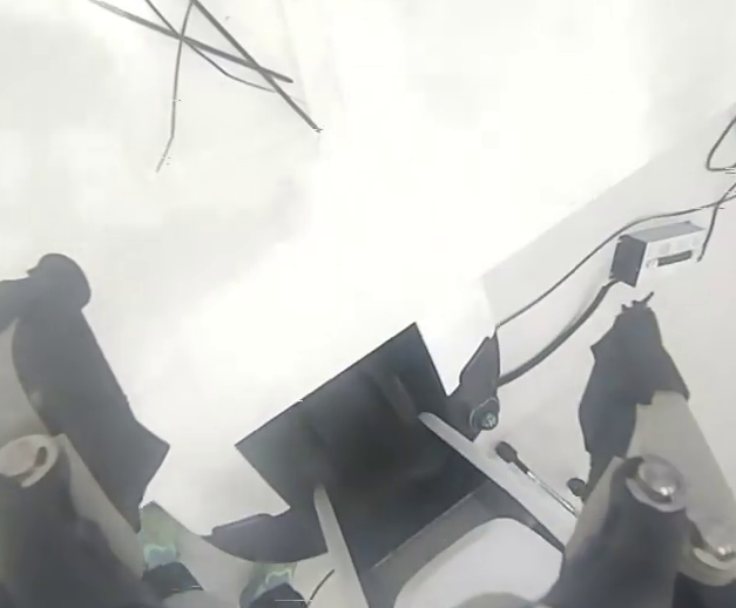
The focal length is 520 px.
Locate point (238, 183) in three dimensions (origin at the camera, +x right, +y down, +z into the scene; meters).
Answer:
(-0.067, -0.062, 0.266)

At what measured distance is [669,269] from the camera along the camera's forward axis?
5.071 feet

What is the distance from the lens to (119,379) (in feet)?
0.924

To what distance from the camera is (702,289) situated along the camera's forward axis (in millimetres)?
1730

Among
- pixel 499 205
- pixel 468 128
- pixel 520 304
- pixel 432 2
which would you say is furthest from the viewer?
pixel 520 304

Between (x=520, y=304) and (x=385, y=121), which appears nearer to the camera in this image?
(x=385, y=121)

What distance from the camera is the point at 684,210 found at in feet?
4.950

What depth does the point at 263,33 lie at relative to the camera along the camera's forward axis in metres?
0.242

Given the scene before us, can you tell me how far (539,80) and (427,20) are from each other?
89mm

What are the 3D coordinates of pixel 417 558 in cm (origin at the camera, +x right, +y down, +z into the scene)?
(6.6, 34.8, 72.5)

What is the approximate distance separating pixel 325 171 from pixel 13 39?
146 mm

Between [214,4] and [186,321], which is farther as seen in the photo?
[186,321]

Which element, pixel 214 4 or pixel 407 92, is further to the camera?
pixel 407 92

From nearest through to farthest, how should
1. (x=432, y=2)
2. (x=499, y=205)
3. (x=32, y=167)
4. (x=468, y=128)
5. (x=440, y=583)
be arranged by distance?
(x=32, y=167) < (x=432, y=2) < (x=468, y=128) < (x=499, y=205) < (x=440, y=583)

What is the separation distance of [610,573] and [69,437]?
0.272ft

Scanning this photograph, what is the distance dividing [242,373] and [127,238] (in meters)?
0.105

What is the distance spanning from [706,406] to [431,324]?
6.099 feet

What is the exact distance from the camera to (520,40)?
0.304 m

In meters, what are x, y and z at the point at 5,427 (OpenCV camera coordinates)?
(-0.057, 0.019, 0.082)

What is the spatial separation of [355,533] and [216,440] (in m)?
0.521

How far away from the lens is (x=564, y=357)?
158.1 cm

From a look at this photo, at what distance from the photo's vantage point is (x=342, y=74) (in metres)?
0.266

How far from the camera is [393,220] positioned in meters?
0.317
